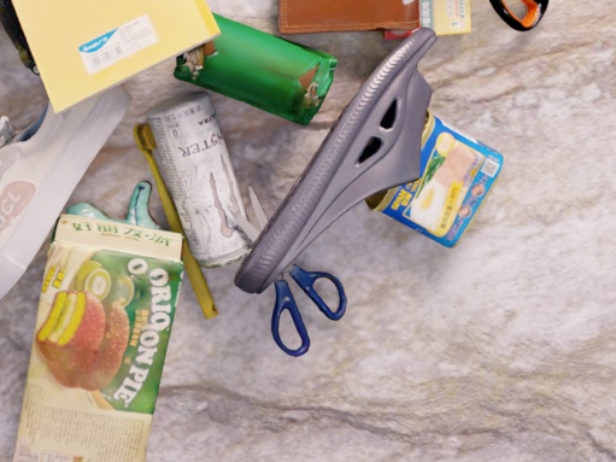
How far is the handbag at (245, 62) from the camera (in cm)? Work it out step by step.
Opposite edges: (177, 57), (319, 109)
Real size parallel to the image plane ≈ 12.6 cm
Size in pixels = √((319 − 177)² + (109 − 57)²) = 151 px
Focal length ≈ 1110 px
Depth = focal length × real size / size in pixels = 1110 × 12.6 / 151 = 92.6 cm
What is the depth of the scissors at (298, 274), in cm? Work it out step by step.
Opposite edges: (224, 203), (336, 320)
Real size parallel to the image plane ≈ 14.3 cm
Size in pixels = √((336 − 224)² + (320 − 203)²) = 162 px
Depth = focal length × real size / size in pixels = 1110 × 14.3 / 162 = 98.0 cm
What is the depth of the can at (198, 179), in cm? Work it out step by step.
Opposite edges: (172, 98), (226, 265)
Real size parallel to the image plane ≈ 15.3 cm
Size in pixels = √((226 − 172)² + (265 − 98)²) = 176 px
Depth = focal length × real size / size in pixels = 1110 × 15.3 / 176 = 96.5 cm
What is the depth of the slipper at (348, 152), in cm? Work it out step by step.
Opposite edges: (433, 31), (255, 293)
Real size parallel to the image plane ≈ 26.5 cm
Size in pixels = √((433 − 255)² + (293 − 31)²) = 317 px
Depth = focal length × real size / size in pixels = 1110 × 26.5 / 317 = 92.8 cm
